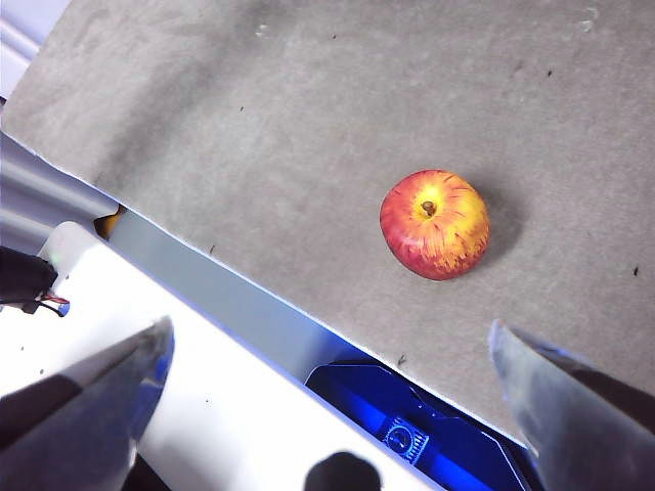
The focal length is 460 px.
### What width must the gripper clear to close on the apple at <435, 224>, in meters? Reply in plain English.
The true width of the apple at <435, 224> is 0.076 meters.

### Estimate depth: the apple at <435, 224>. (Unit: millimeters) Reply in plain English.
The range from the camera to the apple at <435, 224> is 290 millimeters.

